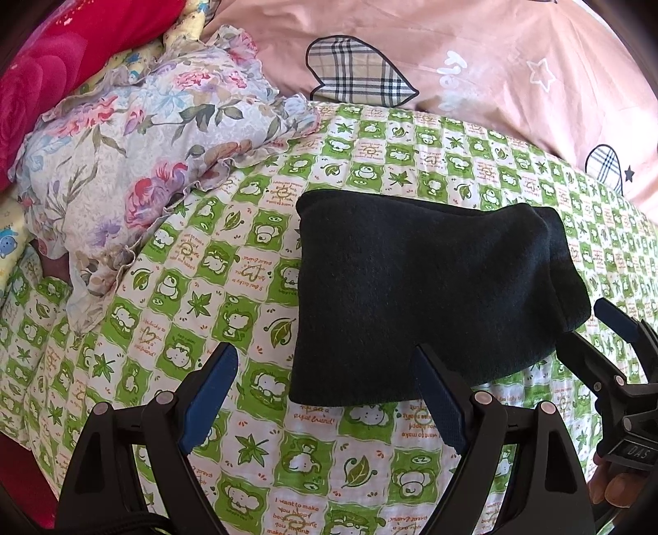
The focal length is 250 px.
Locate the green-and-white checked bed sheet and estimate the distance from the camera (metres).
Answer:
(247, 288), 0.222 metres

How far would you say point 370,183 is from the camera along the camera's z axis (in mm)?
275

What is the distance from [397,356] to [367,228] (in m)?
0.090

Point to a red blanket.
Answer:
(49, 82)

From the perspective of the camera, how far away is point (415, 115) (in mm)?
324

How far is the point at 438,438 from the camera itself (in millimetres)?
149

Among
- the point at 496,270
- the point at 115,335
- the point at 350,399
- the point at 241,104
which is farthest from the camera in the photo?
the point at 241,104

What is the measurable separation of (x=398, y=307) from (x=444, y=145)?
0.901 ft

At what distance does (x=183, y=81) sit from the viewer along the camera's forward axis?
0.736ft

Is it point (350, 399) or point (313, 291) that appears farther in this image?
point (313, 291)

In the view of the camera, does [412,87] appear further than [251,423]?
Yes

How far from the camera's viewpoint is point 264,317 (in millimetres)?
209

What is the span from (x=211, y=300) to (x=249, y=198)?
4.84 inches

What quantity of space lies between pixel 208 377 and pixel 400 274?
134 mm

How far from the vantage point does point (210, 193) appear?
271 millimetres

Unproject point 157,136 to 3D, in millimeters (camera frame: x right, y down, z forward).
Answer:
(-200, -168, 221)

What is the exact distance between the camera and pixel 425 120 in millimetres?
314

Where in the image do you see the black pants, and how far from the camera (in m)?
(420, 296), 0.160 m

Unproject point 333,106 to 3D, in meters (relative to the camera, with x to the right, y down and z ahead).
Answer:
(0.015, -0.279, 0.348)

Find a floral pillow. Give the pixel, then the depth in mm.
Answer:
(136, 165), 213 mm

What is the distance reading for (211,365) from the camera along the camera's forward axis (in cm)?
9.0
